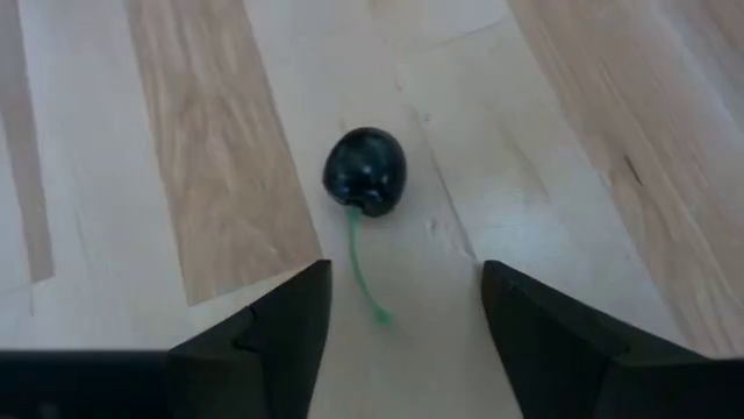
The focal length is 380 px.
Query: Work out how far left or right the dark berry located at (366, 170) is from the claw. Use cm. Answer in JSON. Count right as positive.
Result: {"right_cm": -1.2}
